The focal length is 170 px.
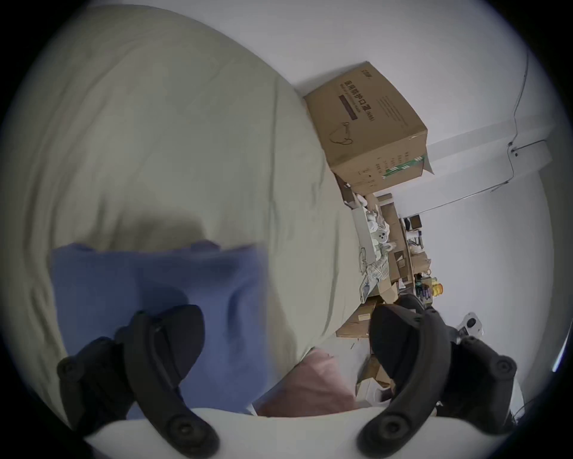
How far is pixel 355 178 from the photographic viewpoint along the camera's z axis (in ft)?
2.774

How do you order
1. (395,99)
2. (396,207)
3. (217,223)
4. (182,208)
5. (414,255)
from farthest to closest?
(396,207), (414,255), (395,99), (217,223), (182,208)

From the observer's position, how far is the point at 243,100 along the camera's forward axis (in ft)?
1.097

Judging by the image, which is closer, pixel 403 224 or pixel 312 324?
pixel 312 324

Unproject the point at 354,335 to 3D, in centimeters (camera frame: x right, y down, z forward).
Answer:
(57.7, 89.9, 120.2)

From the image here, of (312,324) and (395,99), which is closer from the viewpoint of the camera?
(312,324)

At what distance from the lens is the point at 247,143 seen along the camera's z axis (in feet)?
0.999

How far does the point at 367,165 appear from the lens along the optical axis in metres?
0.733

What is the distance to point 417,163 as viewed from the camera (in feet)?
2.353

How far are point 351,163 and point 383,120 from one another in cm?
26.3

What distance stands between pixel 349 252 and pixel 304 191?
0.318 metres

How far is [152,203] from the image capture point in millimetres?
148

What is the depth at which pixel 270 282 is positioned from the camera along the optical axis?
0.262 metres

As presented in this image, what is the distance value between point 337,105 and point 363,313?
4.707ft

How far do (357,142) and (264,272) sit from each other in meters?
0.711

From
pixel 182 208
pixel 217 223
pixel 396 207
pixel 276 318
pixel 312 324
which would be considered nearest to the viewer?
pixel 182 208

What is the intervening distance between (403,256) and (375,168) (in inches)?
60.91

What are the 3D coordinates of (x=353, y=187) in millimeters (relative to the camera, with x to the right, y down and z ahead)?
(403, -259, 958)

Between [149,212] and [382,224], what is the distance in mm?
1291

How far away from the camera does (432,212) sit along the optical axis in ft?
7.192

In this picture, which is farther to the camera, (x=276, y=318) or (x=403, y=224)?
(x=403, y=224)

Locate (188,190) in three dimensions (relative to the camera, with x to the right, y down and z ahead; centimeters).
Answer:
(-12.5, -5.0, 19.0)

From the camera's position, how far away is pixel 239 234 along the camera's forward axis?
0.240 meters
